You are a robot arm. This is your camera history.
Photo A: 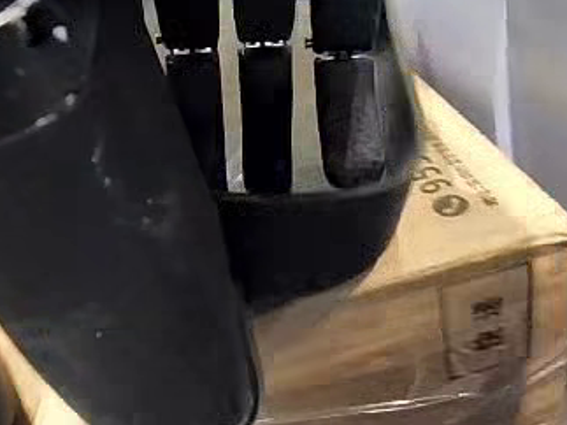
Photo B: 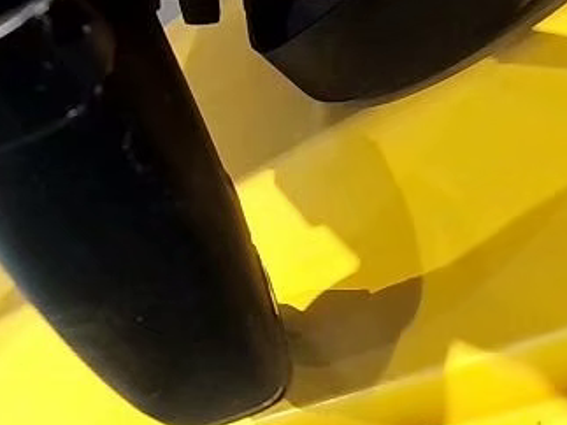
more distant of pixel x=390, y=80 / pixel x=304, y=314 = pixel x=390, y=80
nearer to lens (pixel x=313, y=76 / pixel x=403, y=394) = pixel x=403, y=394
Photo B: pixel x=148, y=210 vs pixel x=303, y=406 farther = pixel x=303, y=406
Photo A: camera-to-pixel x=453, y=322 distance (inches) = 4.6
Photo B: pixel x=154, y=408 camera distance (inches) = 3.2
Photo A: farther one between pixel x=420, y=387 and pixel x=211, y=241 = pixel x=420, y=387
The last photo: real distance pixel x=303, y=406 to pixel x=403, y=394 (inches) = 0.8
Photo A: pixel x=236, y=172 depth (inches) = 3.8
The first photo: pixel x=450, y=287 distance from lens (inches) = 4.5
